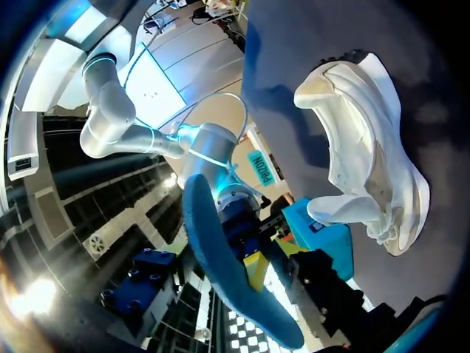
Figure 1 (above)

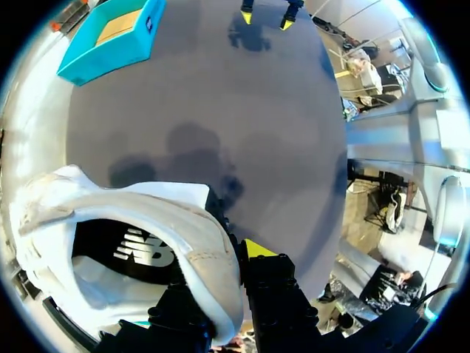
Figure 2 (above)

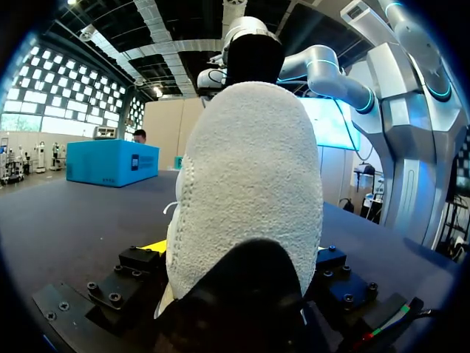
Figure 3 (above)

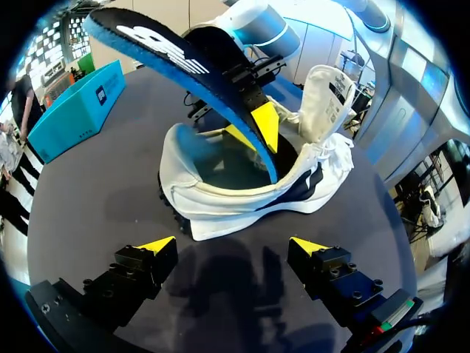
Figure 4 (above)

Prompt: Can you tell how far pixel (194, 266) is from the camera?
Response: approximately 6.1 in

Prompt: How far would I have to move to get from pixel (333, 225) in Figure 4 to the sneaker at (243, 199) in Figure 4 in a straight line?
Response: approximately 6.4 in

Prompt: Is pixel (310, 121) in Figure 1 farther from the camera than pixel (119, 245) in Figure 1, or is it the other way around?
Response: pixel (119, 245) in Figure 1

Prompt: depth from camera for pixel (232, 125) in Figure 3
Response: approximately 2.6 in

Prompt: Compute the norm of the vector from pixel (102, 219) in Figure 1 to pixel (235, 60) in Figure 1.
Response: approximately 183.2 in

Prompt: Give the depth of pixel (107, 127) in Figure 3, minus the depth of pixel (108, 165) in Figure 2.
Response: 86.9 in

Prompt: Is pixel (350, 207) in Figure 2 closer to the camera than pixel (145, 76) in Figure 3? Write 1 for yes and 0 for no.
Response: 1

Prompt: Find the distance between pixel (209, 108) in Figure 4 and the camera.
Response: approximately 7.1 in

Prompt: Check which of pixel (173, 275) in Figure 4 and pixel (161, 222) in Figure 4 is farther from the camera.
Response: pixel (161, 222) in Figure 4

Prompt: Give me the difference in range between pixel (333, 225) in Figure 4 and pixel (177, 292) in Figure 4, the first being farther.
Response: approximately 2.2 in

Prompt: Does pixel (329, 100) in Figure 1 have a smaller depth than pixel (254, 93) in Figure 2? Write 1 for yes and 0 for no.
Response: 1

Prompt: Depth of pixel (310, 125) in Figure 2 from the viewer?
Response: approximately 16.3 in

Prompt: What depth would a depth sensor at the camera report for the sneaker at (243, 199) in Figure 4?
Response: approximately 5.0 in

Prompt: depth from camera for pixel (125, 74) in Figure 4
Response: approximately 23.5 in

